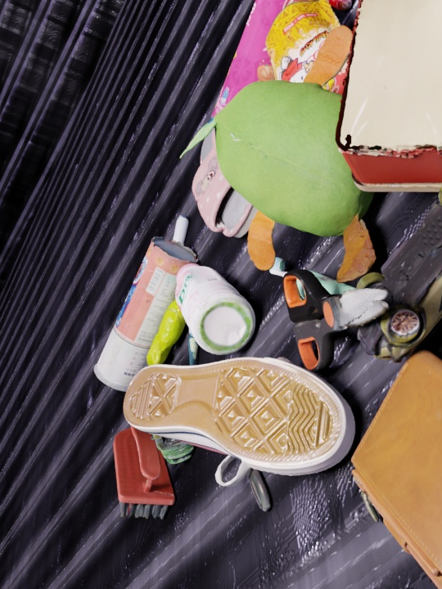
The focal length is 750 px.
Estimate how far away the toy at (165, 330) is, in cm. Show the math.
Edges: (176, 301), (149, 365)
True size across the view ≈ 9.2 cm
Size in the image = √((176 - 149)² + (365 - 301)²) = 69 px
Distance = focal length × true size / size in the image = 750 × 9.2 / 69 = 100.0 cm
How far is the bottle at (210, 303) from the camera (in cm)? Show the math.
Edges: (176, 274), (245, 346)
True size across the view ≈ 11.3 cm
Size in the image = √((245 - 176)² + (346 - 274)²) = 100 px
Distance = focal length × true size / size in the image = 750 × 11.3 / 100 = 84.8 cm
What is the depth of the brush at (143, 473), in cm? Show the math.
Edges: (135, 428), (144, 518)
True size across the view ≈ 10.7 cm
Size in the image = √((144 - 135)² + (518 - 428)²) = 90 px
Distance = focal length × true size / size in the image = 750 × 10.7 / 90 = 89.2 cm
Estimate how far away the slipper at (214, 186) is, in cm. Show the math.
Edges: (201, 143), (247, 230)
True size across the view ≈ 12.7 cm
Size in the image = √((247 - 201)² + (230 - 143)²) = 98 px
Distance = focal length × true size / size in the image = 750 × 12.7 / 98 = 97.2 cm
